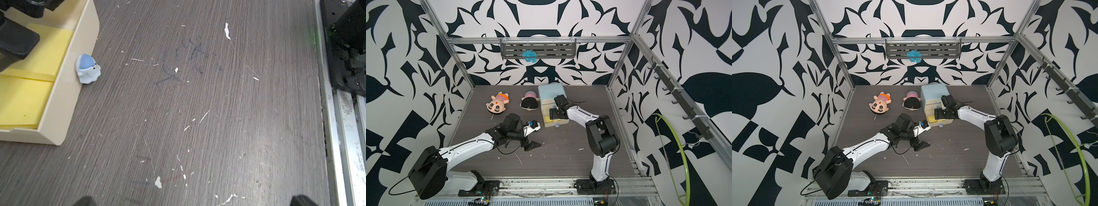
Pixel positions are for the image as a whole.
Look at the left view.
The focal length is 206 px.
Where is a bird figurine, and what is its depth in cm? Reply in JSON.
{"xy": [88, 70], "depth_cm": 23.6}
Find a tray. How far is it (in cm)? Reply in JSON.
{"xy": [68, 93], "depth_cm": 22.2}
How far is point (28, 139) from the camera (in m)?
0.200
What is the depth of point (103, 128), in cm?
23.8
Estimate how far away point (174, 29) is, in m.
0.327
